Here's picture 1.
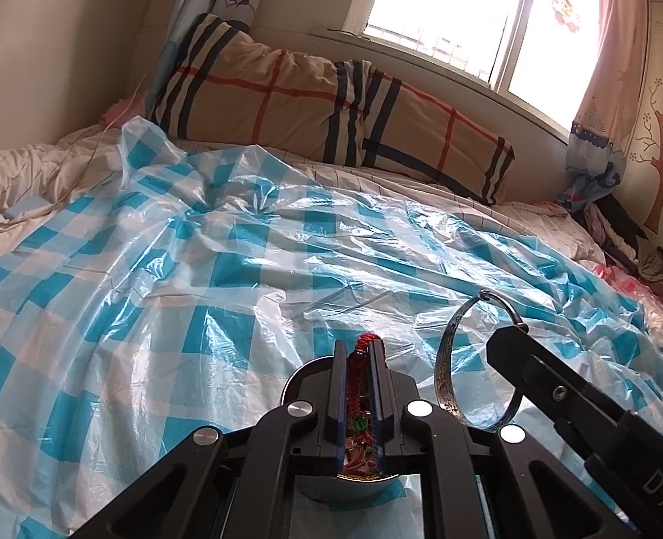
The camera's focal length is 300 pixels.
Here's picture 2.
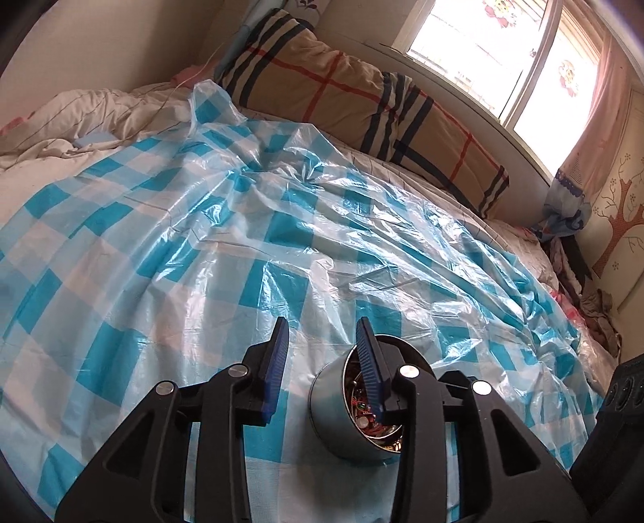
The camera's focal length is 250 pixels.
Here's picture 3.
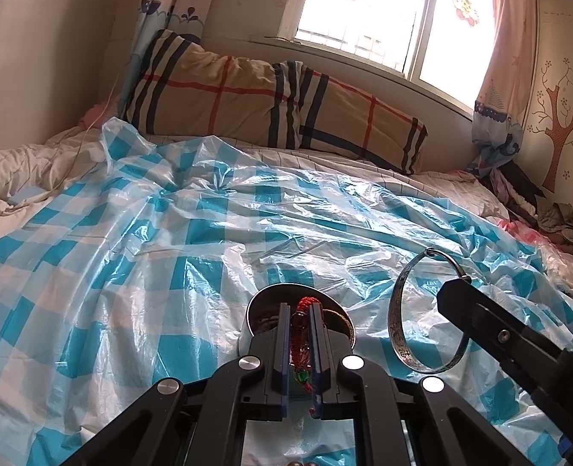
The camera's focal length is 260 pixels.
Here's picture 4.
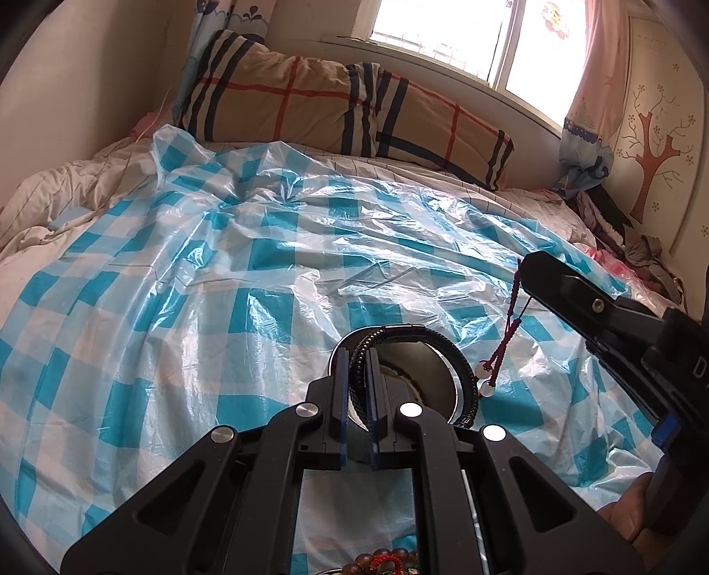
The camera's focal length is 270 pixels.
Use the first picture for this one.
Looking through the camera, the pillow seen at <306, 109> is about 29.5 inches away.
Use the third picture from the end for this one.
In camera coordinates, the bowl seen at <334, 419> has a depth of 5.4 inches.
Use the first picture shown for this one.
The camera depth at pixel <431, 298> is 14.0 inches.
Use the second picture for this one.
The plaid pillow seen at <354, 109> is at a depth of 26.5 inches.
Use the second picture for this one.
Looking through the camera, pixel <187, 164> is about 11.5 inches away.
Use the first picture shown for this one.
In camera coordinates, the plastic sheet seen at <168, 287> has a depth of 11.0 inches.
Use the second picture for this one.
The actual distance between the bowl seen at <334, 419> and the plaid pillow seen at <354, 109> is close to 31.5 inches.
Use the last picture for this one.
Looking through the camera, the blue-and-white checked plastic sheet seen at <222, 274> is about 10.6 inches away.
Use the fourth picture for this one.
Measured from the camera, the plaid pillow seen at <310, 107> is 26.2 inches away.
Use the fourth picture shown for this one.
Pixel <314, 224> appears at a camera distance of 16.3 inches.
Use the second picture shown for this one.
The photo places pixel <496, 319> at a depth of 13.6 inches.
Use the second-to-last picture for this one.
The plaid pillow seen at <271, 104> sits 32.2 inches from the camera.
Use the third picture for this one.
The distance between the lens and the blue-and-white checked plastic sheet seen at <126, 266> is 10.5 inches.
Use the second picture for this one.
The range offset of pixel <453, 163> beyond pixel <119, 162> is 20.6 inches.
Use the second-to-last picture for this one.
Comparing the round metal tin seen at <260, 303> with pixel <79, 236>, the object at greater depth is pixel <79, 236>.
